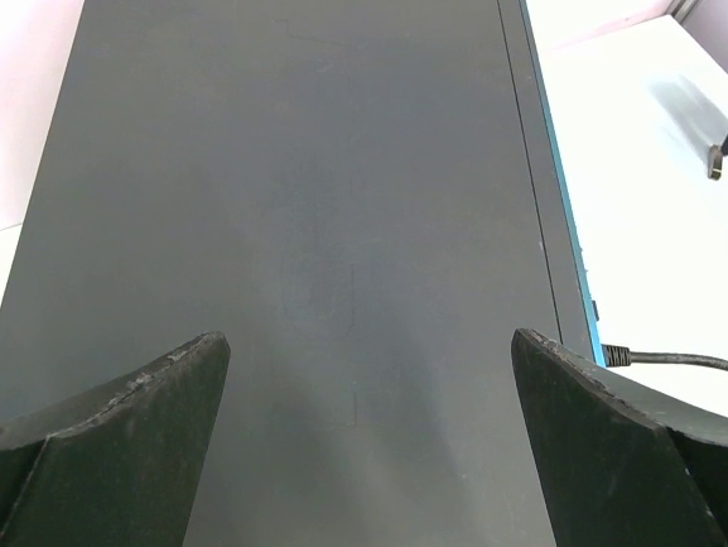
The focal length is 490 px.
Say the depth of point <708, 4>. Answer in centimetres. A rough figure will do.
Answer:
It's about 81 cm away.
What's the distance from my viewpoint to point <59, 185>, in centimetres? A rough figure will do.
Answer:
Depth: 26 cm.
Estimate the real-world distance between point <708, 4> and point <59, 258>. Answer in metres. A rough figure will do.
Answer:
I get 1.01 m.
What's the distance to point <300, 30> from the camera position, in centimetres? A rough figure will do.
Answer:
About 32 cm.
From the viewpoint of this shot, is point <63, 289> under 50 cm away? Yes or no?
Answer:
Yes.
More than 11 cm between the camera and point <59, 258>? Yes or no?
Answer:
Yes.
